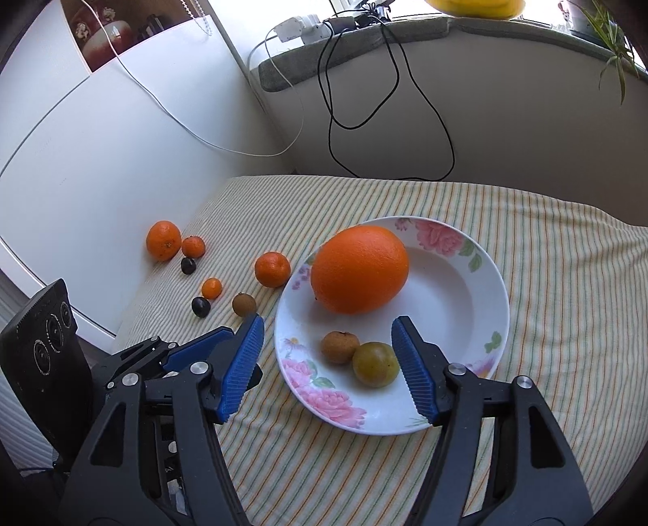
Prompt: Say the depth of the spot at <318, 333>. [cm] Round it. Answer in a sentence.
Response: I'd estimate 19 centimetres.

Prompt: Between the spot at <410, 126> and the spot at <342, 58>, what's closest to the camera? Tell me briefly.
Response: The spot at <342, 58>, it seems.

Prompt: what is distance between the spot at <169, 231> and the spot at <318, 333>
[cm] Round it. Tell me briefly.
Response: approx 34 centimetres

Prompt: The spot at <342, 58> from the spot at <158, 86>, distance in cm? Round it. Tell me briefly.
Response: Somewhere around 35 centimetres.

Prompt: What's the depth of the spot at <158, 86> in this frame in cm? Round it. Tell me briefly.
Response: About 31 centimetres.

